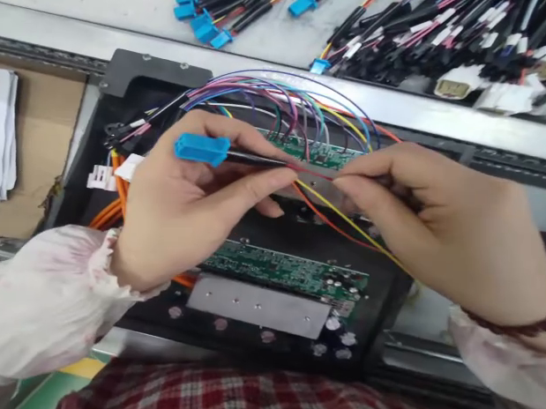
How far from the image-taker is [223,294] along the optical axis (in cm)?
22.4

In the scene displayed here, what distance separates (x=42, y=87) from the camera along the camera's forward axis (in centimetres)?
30.6

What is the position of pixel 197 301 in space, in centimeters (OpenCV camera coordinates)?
(-6.2, 10.4, 22.0)

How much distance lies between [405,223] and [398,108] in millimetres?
165

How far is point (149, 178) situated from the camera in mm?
123

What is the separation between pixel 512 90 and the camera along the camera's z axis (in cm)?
25.3

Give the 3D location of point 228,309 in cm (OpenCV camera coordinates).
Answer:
(-3.8, 11.2, 22.4)

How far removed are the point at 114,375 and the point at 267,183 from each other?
0.25 meters

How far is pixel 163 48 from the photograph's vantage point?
0.22 metres

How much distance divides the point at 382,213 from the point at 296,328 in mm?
152

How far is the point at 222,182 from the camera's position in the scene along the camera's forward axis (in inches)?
6.59

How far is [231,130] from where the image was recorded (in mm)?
125

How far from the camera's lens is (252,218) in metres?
0.25

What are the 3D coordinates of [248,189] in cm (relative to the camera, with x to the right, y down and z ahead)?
(-1.4, -1.1, 14.7)

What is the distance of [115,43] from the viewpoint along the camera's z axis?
21.7 cm

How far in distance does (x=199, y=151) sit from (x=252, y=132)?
31 mm
